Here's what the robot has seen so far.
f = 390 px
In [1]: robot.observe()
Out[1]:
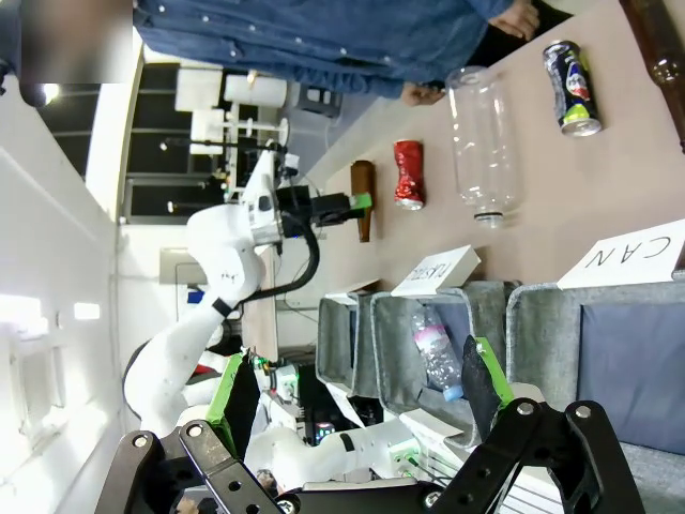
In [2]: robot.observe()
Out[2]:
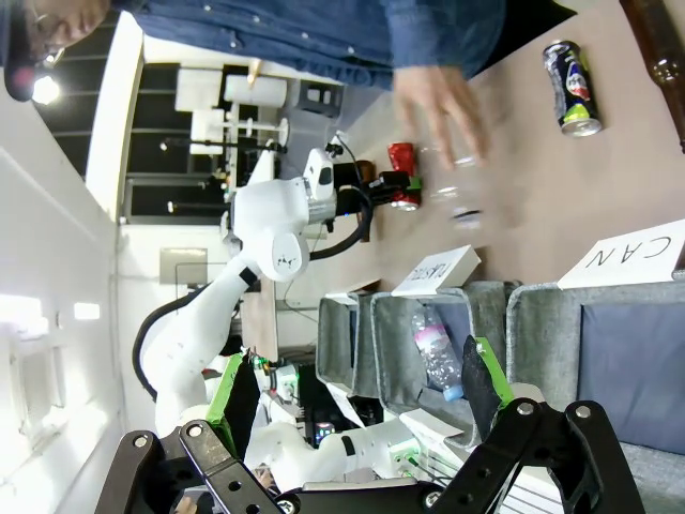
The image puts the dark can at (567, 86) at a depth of 36.1 centimetres.
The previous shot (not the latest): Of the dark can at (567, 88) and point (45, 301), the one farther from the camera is point (45, 301).
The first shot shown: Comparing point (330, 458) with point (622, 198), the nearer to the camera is point (622, 198).
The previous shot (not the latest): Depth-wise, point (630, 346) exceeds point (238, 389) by 20.8 centimetres.
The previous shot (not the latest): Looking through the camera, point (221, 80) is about 520.4 centimetres away.
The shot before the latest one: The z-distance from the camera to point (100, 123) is 505.1 centimetres.
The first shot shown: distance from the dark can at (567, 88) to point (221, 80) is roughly 585.2 centimetres
